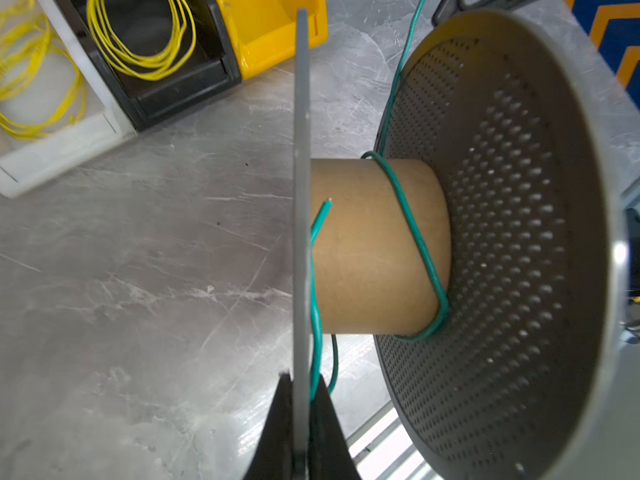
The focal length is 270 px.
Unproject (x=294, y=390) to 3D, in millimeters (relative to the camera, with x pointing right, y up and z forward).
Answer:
(-6, -32, 61)

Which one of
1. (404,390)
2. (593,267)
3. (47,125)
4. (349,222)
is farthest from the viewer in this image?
(47,125)

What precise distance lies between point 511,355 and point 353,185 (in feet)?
0.243

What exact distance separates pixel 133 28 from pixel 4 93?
0.469 feet

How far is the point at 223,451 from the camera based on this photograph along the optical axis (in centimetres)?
25.4

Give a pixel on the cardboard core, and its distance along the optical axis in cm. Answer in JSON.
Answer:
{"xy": [367, 249], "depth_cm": 10.8}

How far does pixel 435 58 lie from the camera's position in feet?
0.402

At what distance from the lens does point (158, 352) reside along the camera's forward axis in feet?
0.829

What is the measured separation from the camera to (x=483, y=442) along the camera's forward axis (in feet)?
0.302

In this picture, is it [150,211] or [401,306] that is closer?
[401,306]

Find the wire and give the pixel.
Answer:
(413, 232)

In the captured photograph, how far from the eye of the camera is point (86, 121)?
22.7 cm

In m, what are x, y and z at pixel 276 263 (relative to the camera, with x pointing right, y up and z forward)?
(-0.049, -0.024, 0.294)

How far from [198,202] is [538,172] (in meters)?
0.283

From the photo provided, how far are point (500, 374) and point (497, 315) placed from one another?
0.054 ft

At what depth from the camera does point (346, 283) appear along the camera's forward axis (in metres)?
0.109

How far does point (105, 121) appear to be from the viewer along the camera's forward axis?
235 millimetres

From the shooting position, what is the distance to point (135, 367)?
24.6cm

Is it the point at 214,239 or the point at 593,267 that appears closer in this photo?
the point at 593,267
